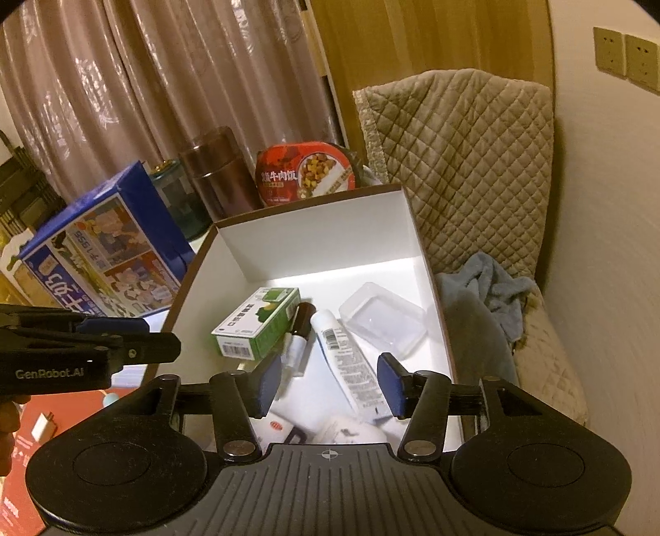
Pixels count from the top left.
distance from camera to the carton near (258, 326)? Answer in a sentence. -> Judging by eye, the carton near (258, 326) is 30.5 centimeters from the camera.
Give me the range from the camera to the point at (379, 41). Answer in a sentence. -> Relative to the camera, the point at (379, 41) sits at a depth of 42.3 centimeters.
The tube near (351, 363) — depth? Answer in a sentence. -> The picture puts the tube near (351, 363) at a depth of 30.4 centimeters.
Tell me by how much the quilted chair near (466, 157) is farther from the camera than the case near (384, 318). Answer in a sentence. -> From the viewpoint, the quilted chair near (466, 157) is farther than the case near (384, 318) by approximately 16.8 centimeters.
I need to know which of the grey-blue towel near (485, 298) and the point at (191, 370) is farther from the camera. Answer in a sentence. -> Between the grey-blue towel near (485, 298) and the point at (191, 370), the more distant from the lens is the grey-blue towel near (485, 298).
Has the point at (395, 247) got more than 20 centimeters of space between it and the camera? (Y/N) -> Y
whats closer to the camera the point at (477, 168) or the point at (271, 283)
Answer in a sentence. -> Comparing how far the point at (477, 168) and the point at (271, 283) are from the camera, the nearer is the point at (271, 283).
How much deeper does the point at (475, 204) sit in the image than the point at (453, 57)? Answer in a sentence. -> Depth-wise, the point at (475, 204) exceeds the point at (453, 57) by 14.7 centimeters.
